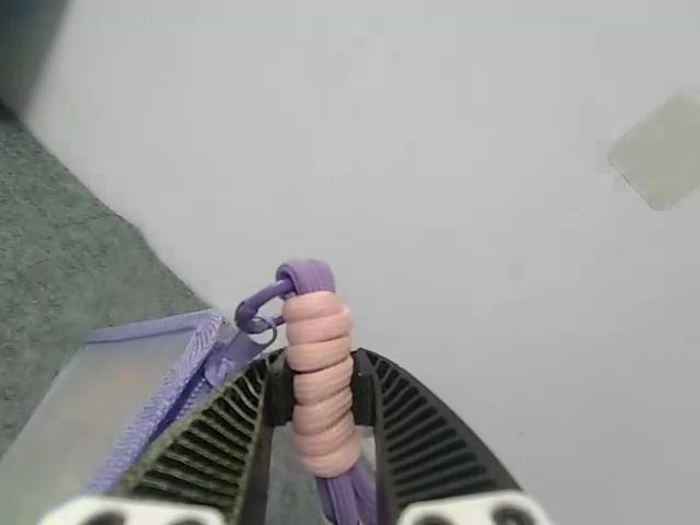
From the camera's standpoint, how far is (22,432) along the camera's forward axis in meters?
0.292

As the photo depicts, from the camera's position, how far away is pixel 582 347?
397 mm

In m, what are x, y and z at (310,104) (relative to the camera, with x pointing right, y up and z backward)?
(-0.042, 0.131, -0.408)

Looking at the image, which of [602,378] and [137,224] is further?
[137,224]

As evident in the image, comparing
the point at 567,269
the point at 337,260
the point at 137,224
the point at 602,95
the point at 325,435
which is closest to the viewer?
the point at 325,435

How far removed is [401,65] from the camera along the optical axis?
1.237ft

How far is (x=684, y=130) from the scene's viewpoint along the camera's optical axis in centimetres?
33.4

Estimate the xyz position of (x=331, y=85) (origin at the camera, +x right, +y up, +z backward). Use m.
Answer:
(-0.023, 0.143, -0.398)

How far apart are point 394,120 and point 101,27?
28.6cm

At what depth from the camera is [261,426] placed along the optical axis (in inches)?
3.76

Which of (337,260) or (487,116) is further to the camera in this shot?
(337,260)

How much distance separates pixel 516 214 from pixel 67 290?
1.211ft

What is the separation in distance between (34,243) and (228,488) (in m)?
0.430

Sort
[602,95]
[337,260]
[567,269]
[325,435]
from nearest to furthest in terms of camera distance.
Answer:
[325,435], [602,95], [567,269], [337,260]

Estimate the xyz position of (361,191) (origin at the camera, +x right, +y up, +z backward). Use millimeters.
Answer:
(0, 60, -415)

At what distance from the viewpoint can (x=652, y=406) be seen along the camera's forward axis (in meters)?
0.395

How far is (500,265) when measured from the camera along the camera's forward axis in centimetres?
39.7

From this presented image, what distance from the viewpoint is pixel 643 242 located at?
36.2cm

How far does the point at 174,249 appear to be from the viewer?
49.4 centimetres

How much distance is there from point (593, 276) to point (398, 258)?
0.153 m

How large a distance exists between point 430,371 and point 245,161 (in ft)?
0.825

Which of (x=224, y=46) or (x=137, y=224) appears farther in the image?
(x=137, y=224)

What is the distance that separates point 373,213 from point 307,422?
1.054 feet
